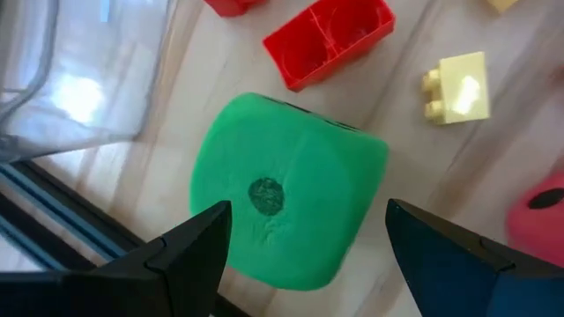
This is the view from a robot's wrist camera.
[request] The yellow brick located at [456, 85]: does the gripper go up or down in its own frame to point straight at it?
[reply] It's up in the gripper's frame.
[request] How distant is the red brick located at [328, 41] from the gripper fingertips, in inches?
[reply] Distance is 3.8 inches.
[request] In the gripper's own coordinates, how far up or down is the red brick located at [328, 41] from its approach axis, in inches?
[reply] You'd move 2.5 inches up.
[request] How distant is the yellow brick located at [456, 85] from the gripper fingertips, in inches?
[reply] Distance is 3.8 inches.
